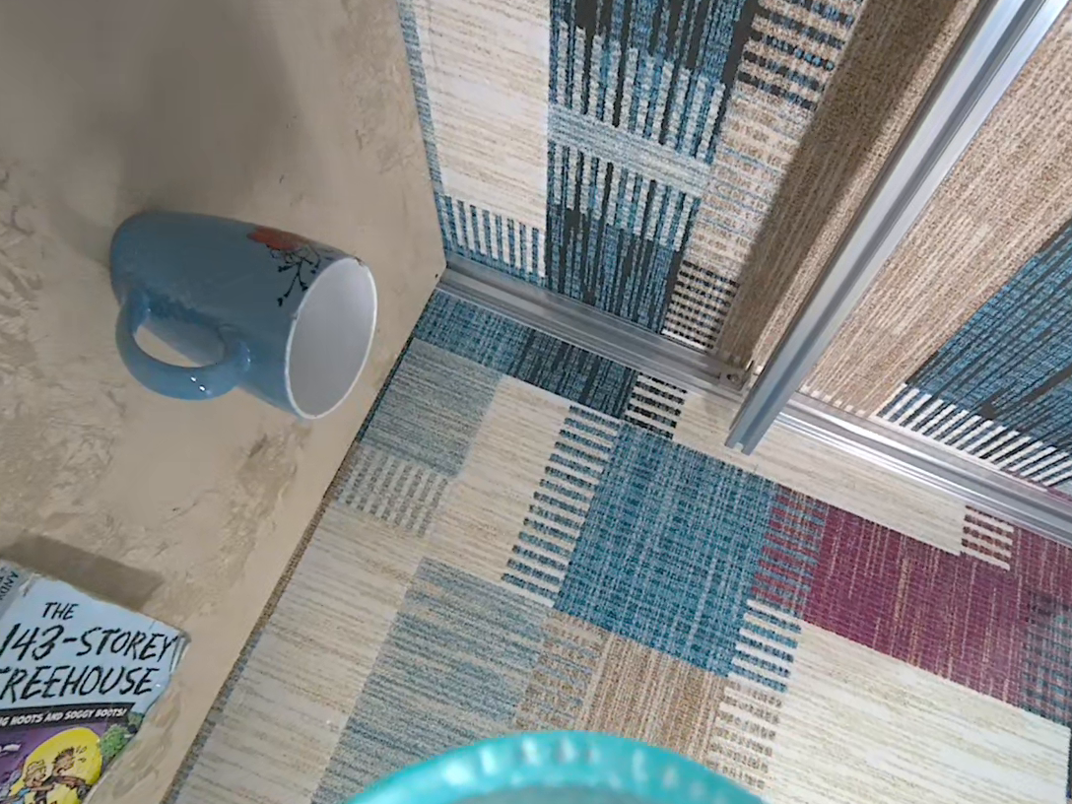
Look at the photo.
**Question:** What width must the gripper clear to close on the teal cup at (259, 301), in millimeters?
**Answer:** Approximately 77 millimeters

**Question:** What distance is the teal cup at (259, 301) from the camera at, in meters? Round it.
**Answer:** Approximately 0.30 meters

